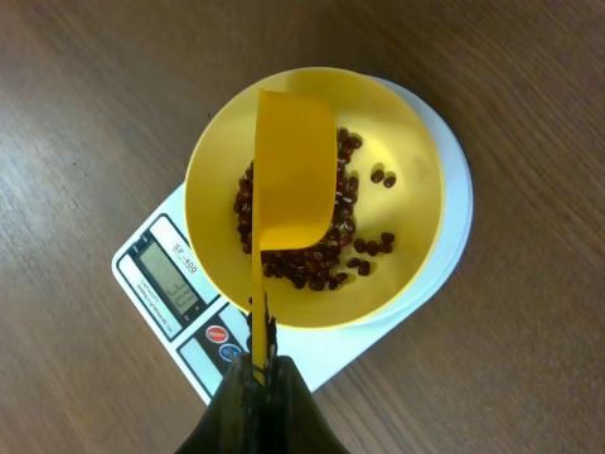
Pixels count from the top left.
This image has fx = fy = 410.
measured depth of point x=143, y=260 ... 10.7 inches
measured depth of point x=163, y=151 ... 11.6 inches
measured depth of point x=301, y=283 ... 8.8 inches
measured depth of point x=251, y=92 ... 7.6 inches
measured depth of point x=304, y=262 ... 8.8 inches
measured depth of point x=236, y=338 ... 9.9 inches
